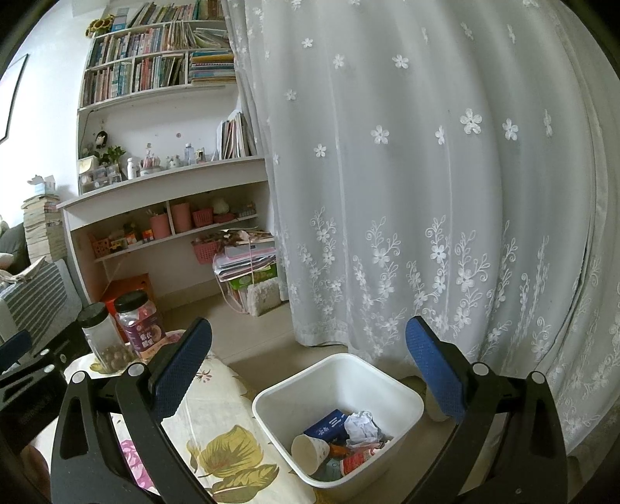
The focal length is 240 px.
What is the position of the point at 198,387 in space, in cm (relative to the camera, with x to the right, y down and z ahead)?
(-22.2, 26.7, 38.2)

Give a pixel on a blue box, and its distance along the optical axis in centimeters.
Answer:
(329,423), 44.4 centimeters

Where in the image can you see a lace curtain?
(426, 194)

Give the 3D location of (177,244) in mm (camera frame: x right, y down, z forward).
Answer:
(-775, -52, 1241)

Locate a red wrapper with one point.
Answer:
[359,461]

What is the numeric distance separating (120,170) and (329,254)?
1.208m

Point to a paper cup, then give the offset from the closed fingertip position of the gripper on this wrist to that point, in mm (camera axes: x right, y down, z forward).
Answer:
(310, 452), offset (-1, 337, 205)

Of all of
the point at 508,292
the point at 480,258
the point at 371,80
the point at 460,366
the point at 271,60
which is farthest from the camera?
the point at 271,60

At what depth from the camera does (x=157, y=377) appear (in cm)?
6.4

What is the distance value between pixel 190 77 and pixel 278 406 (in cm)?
147.8

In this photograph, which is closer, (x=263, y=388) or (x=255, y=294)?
(x=263, y=388)

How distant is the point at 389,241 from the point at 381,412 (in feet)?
1.169

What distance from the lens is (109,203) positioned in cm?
68.2

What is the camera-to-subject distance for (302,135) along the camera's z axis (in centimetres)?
61.9

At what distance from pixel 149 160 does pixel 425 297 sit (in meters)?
1.328

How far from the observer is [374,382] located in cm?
39.1

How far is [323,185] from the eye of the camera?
25.96 inches

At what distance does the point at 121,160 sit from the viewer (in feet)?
3.106

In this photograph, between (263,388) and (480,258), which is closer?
(480,258)

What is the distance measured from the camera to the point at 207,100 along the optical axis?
3.746 feet

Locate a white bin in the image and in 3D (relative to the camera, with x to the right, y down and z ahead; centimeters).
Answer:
(271, 417), at (-7.2, 30.5, 36.6)

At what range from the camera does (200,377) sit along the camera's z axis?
411 mm
